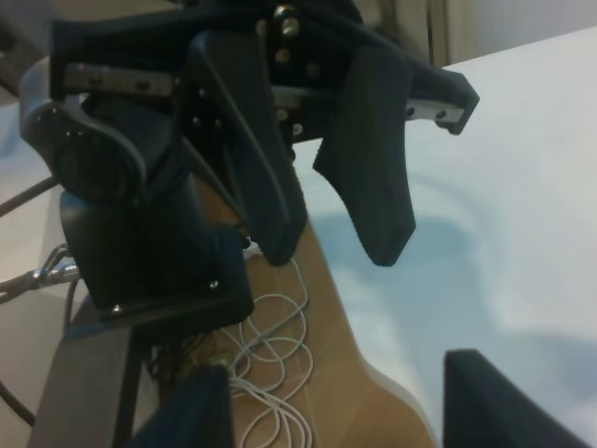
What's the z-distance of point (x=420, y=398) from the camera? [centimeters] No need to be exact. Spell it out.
forty-one centimetres
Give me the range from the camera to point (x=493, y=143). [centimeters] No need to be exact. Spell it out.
sixty-three centimetres
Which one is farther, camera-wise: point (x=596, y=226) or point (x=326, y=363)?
point (x=326, y=363)
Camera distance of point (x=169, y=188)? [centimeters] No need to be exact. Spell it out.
forty-seven centimetres
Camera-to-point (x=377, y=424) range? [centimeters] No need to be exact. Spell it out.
one hundred seventeen centimetres
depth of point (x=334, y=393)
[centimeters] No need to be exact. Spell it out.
one hundred twenty-three centimetres
